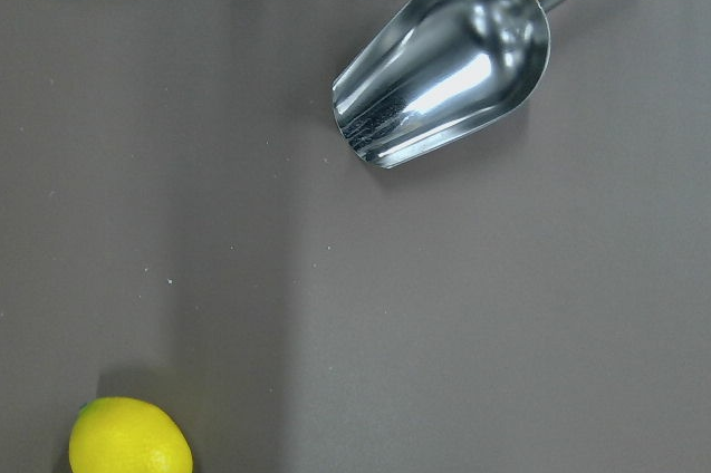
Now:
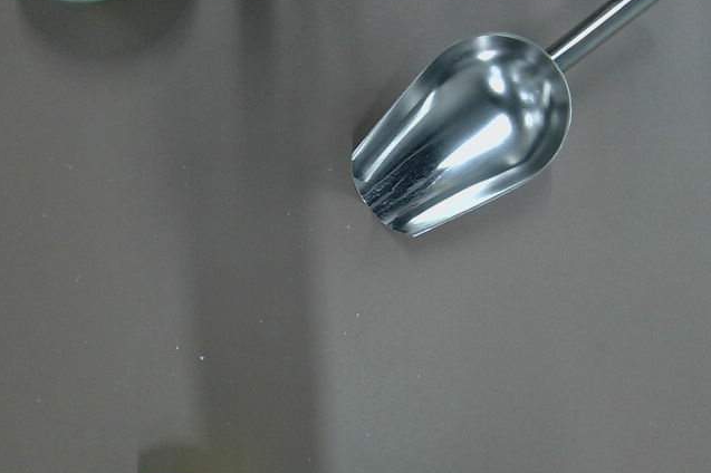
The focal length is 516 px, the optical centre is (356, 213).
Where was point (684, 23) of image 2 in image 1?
out of view
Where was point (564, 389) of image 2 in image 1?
[526, 335]
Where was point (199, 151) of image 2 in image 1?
[182, 74]
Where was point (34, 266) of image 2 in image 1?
[7, 178]
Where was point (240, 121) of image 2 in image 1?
[225, 47]
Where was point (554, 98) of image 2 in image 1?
[535, 39]
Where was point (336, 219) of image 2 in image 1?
[313, 151]
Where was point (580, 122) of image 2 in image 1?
[560, 71]
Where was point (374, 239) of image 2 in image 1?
[350, 172]
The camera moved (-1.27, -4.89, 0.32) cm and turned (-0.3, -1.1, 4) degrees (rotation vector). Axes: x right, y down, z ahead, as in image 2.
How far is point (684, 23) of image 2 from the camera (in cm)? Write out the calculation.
Match in image 1: out of view, so can't triangulate
Depth ≈ 35.5 cm
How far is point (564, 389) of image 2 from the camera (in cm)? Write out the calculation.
Match in image 1: (526, 335)
Lens distortion: small
Without the rotation = (526, 335) rotated by (0.3, 1.1, -4) degrees = (545, 320)
Shift in y = 320 - 389 = -69 px
Pixels from centre = 320 - 213 = 107 px
Depth = (focal length * move down - pixels from centre * move ahead) / shift = (516 * (-4.89) - 107 * 0.32) / (-69) = (-2523.24 - 34.24) / (-69) = -2557.48 / (-69) = 37.1 cm
